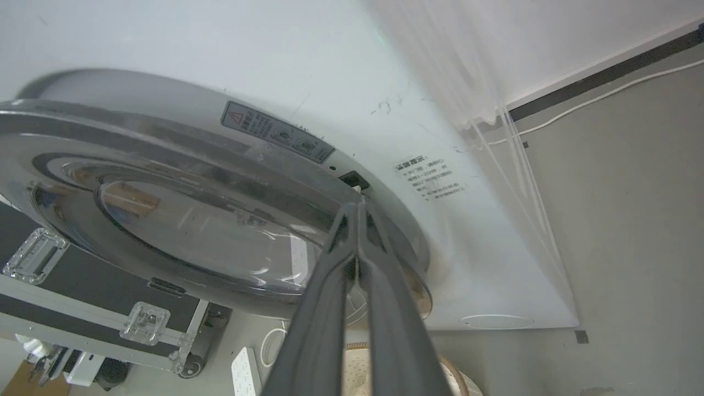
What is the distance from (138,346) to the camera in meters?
0.762

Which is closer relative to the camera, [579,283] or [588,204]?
[579,283]

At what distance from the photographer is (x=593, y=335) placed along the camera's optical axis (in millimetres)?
424

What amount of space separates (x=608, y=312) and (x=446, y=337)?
28.6cm

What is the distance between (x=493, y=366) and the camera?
1.608 ft

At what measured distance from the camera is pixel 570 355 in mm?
429

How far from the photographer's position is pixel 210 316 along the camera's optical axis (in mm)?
1126

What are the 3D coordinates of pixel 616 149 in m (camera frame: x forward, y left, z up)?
(0.550, -0.561, 0.096)

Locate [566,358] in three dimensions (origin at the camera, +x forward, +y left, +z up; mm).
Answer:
(430, -357, -273)

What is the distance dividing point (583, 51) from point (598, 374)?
62.7cm

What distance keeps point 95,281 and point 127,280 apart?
78 mm

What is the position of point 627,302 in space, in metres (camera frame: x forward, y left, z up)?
(0.417, -0.450, -0.176)

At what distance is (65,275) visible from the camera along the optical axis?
0.678 metres

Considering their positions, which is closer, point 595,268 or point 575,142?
point 595,268

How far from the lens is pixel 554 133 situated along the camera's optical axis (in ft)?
2.189

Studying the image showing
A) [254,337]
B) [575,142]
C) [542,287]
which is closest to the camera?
[542,287]

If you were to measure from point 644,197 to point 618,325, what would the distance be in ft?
0.795

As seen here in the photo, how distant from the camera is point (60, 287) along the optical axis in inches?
25.98

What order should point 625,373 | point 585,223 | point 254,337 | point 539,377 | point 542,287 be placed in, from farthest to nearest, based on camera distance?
point 254,337, point 585,223, point 539,377, point 625,373, point 542,287

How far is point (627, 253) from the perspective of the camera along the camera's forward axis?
1.475 feet

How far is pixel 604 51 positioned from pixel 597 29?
0.192 ft

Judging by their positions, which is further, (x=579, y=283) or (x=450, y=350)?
(x=450, y=350)

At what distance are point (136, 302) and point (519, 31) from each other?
4.045 feet
